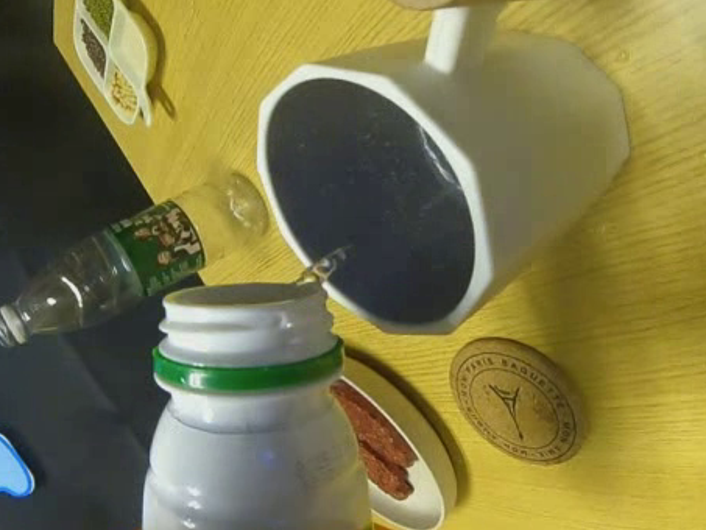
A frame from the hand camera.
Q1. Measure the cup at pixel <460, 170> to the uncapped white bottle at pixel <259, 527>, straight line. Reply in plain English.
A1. The cup at pixel <460, 170> and the uncapped white bottle at pixel <259, 527> are 93 millimeters apart.

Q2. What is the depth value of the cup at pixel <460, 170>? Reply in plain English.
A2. From where the picture was taken, the cup at pixel <460, 170> is about 107 millimeters away.

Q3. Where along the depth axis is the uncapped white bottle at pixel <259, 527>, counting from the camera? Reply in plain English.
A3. The uncapped white bottle at pixel <259, 527> sits 86 millimeters from the camera.

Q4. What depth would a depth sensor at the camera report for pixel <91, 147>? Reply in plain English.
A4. The z-distance from the camera to pixel <91, 147> is 696 millimeters.

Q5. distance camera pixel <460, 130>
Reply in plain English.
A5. Looking through the camera, pixel <460, 130> is about 108 millimeters away.

